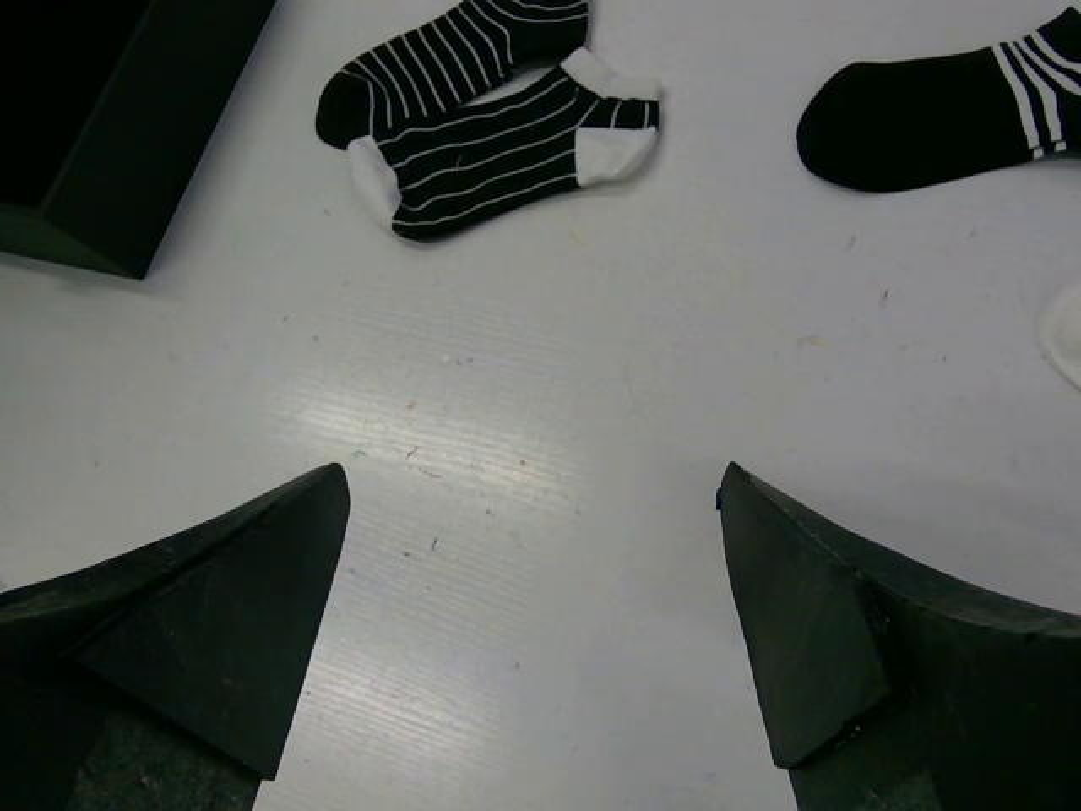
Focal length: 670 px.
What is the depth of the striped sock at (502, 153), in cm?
40.6
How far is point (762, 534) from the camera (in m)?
0.119
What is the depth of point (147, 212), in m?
0.427
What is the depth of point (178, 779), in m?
0.085
